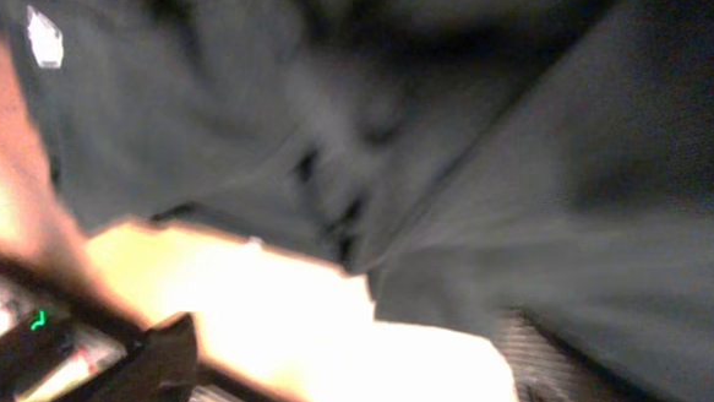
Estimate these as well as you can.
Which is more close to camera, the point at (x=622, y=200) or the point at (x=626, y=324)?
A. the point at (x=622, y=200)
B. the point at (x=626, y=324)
A
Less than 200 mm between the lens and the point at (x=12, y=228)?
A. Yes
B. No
B
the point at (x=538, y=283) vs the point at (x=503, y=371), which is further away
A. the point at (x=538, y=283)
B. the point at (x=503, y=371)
B
